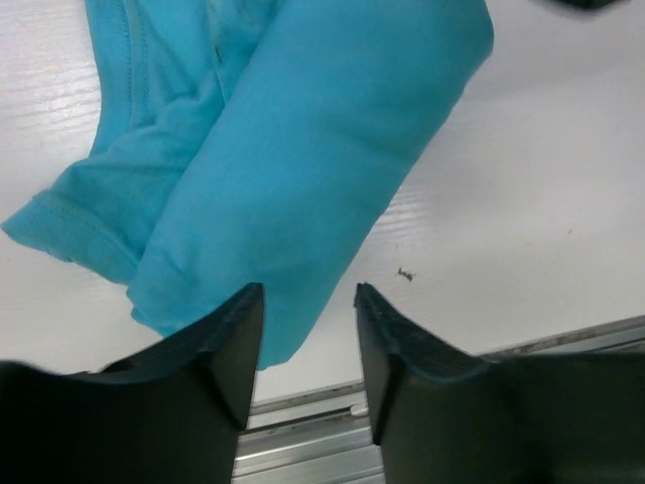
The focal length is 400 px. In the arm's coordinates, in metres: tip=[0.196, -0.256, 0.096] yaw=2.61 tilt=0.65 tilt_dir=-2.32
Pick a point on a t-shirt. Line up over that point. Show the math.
T-shirt: pixel (303, 150)
Going straight down, the gripper lands at: (298, 254)
Gap right in the picture: about 0.004 m
Gap up in the picture: about 0.050 m
Picture right, in the arm's axes = (cos(yaw), sin(yaw)) = (cos(2.61), sin(2.61)) = (-0.862, 0.507)
Picture up, in the arm's axes = (-sin(yaw), cos(yaw)) = (-0.507, -0.862)
Move = gap right * picture right + gap up * picture up = 0.004 * (-0.862, 0.507) + 0.050 * (-0.507, -0.862) = (-0.029, -0.041) m
Goal = tip + move = (0.196, -0.256) + (-0.029, -0.041) = (0.167, -0.297) m
Distance to move = sqrt((-0.029)^2 + (-0.041)^2) = 0.050 m
Lined up already (within 0.02 m)? 0.050 >= 0.02, so no
